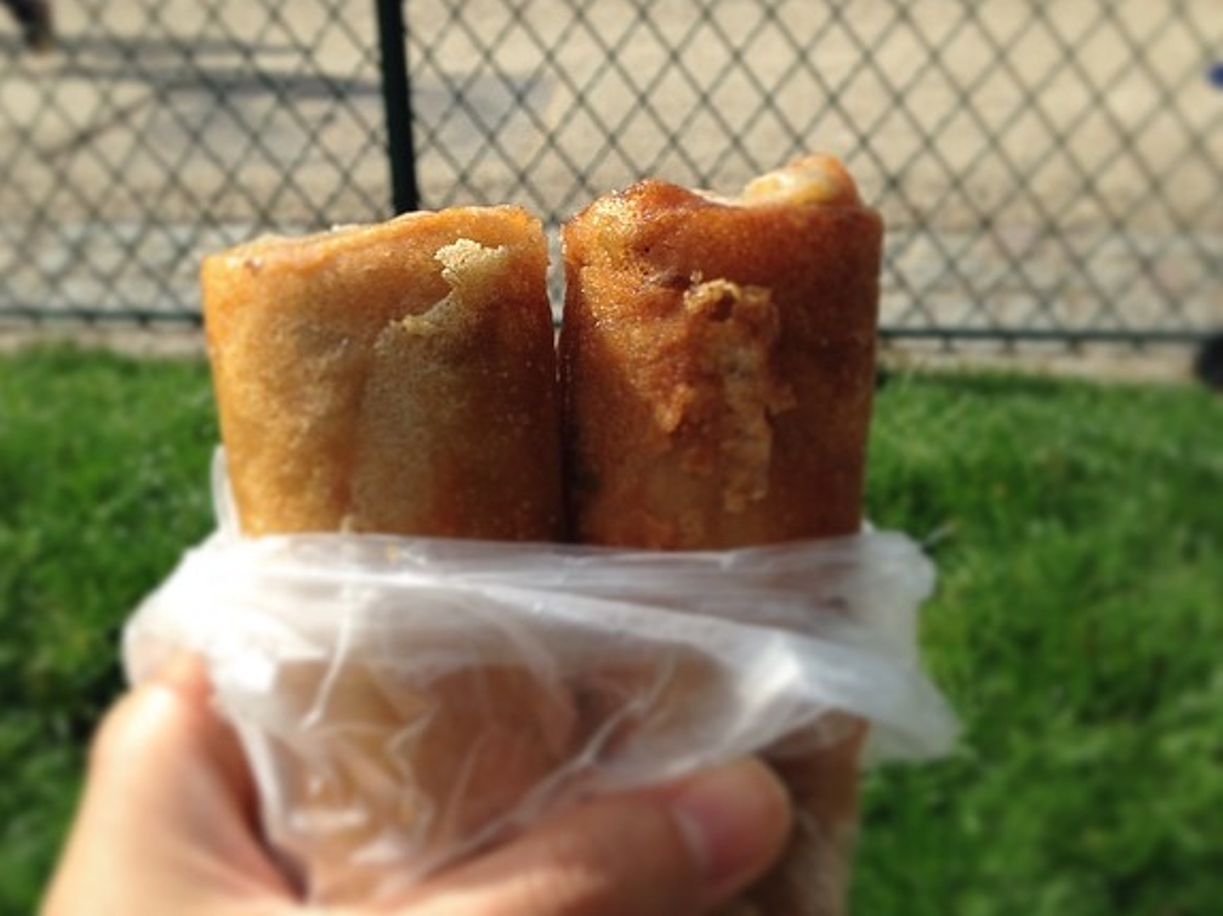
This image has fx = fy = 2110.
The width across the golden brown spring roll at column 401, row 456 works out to 1.4 inches.
